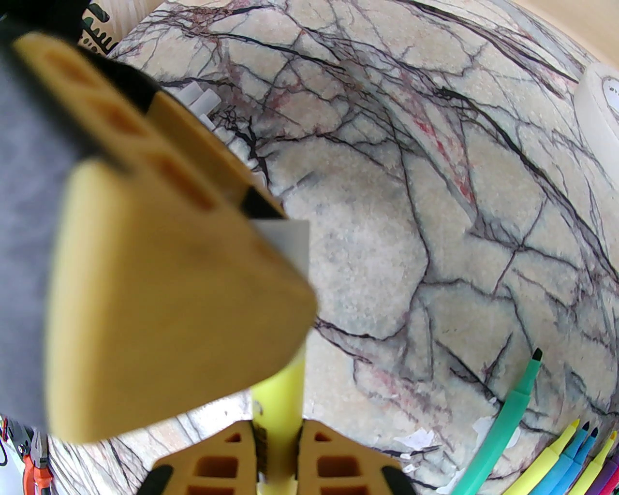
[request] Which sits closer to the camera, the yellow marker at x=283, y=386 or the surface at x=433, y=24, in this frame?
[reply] the yellow marker at x=283, y=386
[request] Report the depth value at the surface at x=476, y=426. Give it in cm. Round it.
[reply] 13 cm
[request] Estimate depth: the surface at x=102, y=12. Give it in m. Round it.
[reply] 0.35 m
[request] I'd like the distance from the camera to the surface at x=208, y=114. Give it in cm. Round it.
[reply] 24 cm
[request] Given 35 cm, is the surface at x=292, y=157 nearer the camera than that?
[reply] yes
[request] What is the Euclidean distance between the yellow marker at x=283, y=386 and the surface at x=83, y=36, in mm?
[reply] 569 mm
